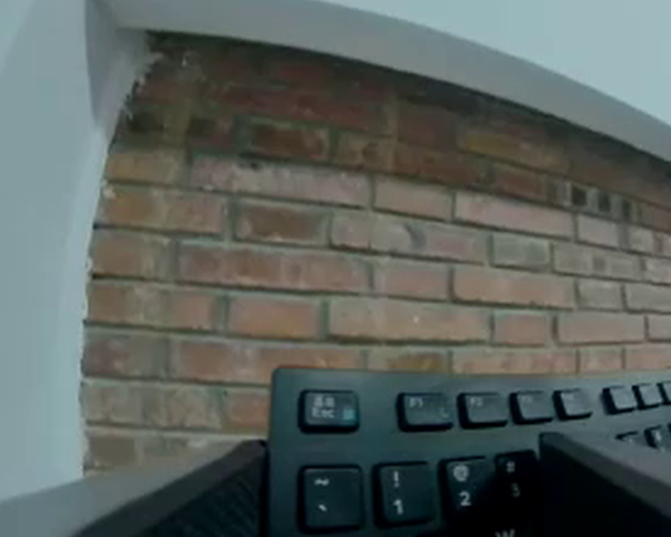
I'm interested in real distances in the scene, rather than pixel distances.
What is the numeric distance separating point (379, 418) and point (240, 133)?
0.461 meters

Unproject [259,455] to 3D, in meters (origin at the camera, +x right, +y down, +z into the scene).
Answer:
(-0.021, 0.049, 0.091)

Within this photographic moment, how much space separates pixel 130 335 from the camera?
427mm

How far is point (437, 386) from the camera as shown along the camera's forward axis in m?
0.103

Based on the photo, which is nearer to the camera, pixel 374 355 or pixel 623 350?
pixel 374 355

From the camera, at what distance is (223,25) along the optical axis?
408 mm

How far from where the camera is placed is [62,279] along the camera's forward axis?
0.382m

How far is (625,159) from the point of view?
1.927ft

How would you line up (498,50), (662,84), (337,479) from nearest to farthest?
(337,479) → (498,50) → (662,84)

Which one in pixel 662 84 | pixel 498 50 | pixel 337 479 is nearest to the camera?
pixel 337 479

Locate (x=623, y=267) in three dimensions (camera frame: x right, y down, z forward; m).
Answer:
(0.524, -0.002, 0.555)

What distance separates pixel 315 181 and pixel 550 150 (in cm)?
41.0

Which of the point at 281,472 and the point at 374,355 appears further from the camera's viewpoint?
the point at 374,355

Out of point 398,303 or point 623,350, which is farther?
point 623,350

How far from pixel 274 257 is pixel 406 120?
27.7 cm

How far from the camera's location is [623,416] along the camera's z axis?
102mm

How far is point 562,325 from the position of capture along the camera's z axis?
0.518 m

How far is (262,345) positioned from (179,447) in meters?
0.163

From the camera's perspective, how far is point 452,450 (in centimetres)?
9.6

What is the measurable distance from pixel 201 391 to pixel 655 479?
454 mm

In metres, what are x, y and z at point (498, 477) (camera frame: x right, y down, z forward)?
(0.046, 0.061, 0.092)

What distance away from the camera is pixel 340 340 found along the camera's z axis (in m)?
0.464

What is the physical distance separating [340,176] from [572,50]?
37.5 cm
